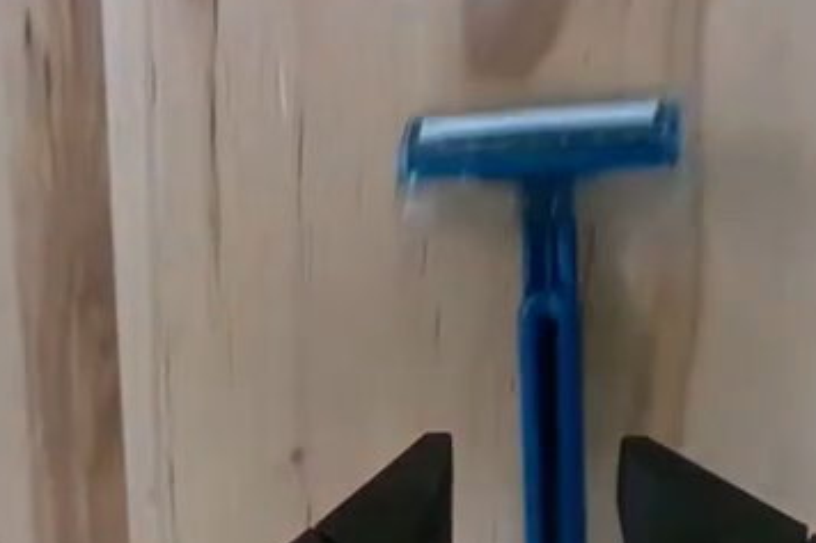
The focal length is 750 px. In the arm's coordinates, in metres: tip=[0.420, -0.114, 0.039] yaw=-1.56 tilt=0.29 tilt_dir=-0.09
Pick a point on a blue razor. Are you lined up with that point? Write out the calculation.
Blue razor: at (535, 150)
Spot straight below the gripper: (528, 461)
Error right in the image ≈ 0.001 m
Error up in the image ≈ 0.049 m
Image right, in the arm's axes = (cos(yaw), sin(yaw)) = (cos(-1.56), sin(-1.56)) = (0.011, -1.000)
Image up, in the arm's axes = (-sin(yaw), cos(yaw)) = (1.000, 0.011)
Move = error right × image right + error up × image up = 0.001 × (0.011, -1.000) + 0.049 × (1.000, 0.011) = (0.049, 0.000) m
New position = tip + move = (0.420, -0.114) + (0.049, 0.000) = (0.469, -0.114) m
Distance to move = √(0.049² + 0.000²) = 0.049 m
Lined up (within 0.02 m)? 0.049 ≥ 0.02, so no
